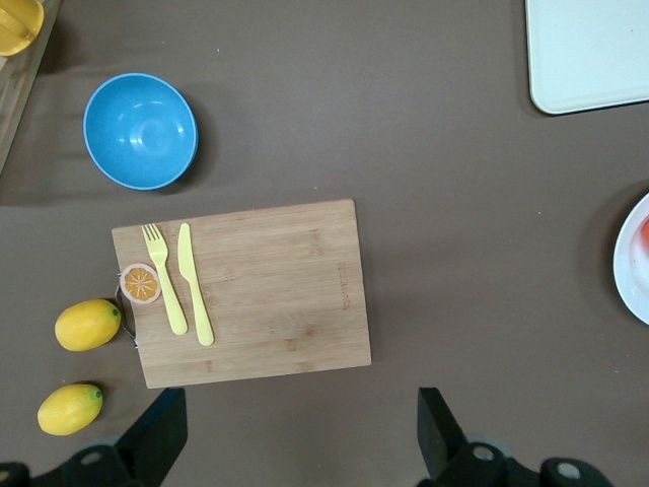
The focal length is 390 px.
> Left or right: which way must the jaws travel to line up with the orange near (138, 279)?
left
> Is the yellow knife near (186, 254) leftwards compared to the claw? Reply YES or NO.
YES
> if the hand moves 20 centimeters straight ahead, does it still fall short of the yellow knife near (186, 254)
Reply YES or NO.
YES
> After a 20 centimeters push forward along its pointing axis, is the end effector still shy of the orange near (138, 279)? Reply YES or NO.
YES
